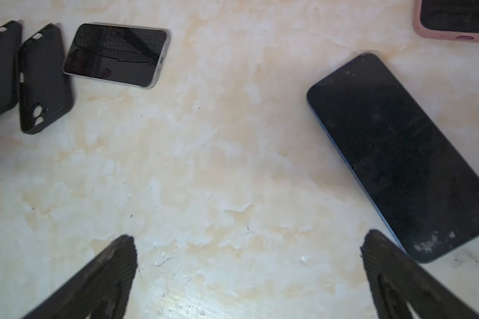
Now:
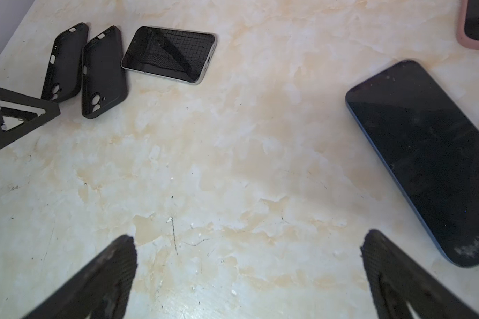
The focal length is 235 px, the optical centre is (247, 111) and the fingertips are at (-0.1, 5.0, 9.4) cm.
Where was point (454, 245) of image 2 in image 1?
[413, 242]
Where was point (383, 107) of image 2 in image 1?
[344, 104]
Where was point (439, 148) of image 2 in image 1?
[398, 145]
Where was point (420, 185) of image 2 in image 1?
[381, 184]
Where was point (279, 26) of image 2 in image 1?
[236, 18]
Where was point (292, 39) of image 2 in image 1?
[250, 33]
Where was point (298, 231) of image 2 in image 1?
[265, 240]
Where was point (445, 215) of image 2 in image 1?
[405, 212]
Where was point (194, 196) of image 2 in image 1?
[155, 213]
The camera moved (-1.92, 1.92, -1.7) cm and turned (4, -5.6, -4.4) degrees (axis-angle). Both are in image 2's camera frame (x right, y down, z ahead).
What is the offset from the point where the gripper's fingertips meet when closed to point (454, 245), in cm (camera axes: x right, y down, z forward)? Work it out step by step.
In image 1: (413, 242)
Lens distortion: small
Corrected for the turn = (413, 242) rotated by (-4, 5.6, 4.4) degrees = (446, 291)
Disparity in y = 291 - 245 = 46 px
Pixels from centre = 291 - 111 = 180 px
Depth = (focal length * move down - pixels from centre * move ahead) / disparity = (235 * 1.92 - 180 * (-1.7)) / 46 = (451.2 - (-306)) / 46 = 757.2 / 46 = 16.5 cm
Right of the camera: about 14.5 cm
Down from the camera: about 8.9 cm
Offset = (right, down, depth) - fingertips = (14.5, 8.9, 16.5) - (-0.1, 5.0, 9.4) = (14.6, 3.9, 7.1) cm
Between the fingers? no
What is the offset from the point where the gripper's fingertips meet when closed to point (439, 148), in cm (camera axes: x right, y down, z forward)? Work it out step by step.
In image 1: (398, 145)
Lens distortion: small
Corrected for the turn = (398, 145) rotated by (-4, 5.6, 4.4) degrees = (431, 179)
Disparity in y = 179 - 148 = 31 px
Pixels from centre = 179 - 111 = 68 px
Depth = (focal length * move down - pixels from centre * move ahead) / disparity = (235 * 1.92 - 68 * (-1.7)) / 31 = (451.2 - (-115.6)) / 31 = 566.8 / 31 = 18.3 cm
Right of the camera: about 15.0 cm
Down from the camera: about 2.7 cm
Offset = (right, down, depth) - fingertips = (15.0, 2.7, 18.3) - (-0.1, 5.0, 9.4) = (15.1, -2.3, 8.9) cm
Between the fingers? no
